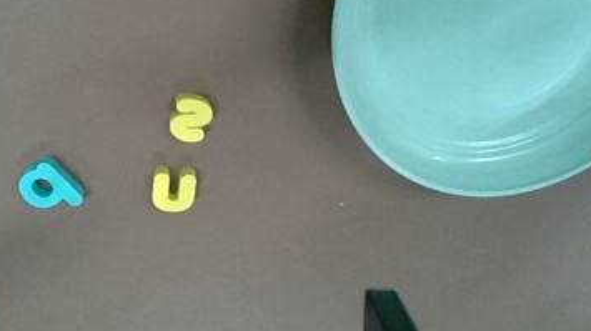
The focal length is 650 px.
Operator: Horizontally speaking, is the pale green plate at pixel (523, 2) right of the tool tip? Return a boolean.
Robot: true
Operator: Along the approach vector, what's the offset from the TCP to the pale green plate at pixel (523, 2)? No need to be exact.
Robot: 18 cm
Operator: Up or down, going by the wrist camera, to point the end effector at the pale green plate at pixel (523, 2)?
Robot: up
